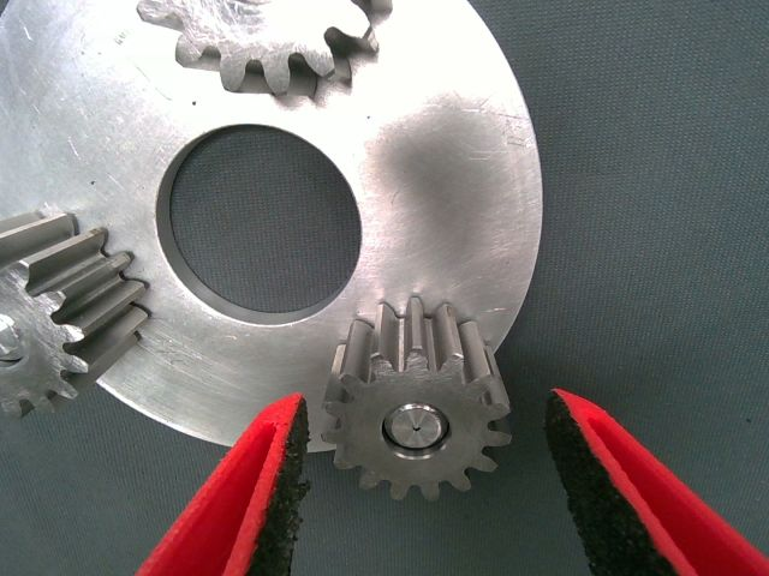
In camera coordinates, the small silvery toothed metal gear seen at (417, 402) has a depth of 9.7 centimeters.
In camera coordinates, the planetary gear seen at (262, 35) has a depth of 7.6 centimeters.
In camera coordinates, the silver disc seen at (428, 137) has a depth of 10.4 centimeters.
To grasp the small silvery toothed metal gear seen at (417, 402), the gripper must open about 3.8 centimeters.
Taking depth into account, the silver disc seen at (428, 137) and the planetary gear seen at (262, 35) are 4.2 centimeters apart.
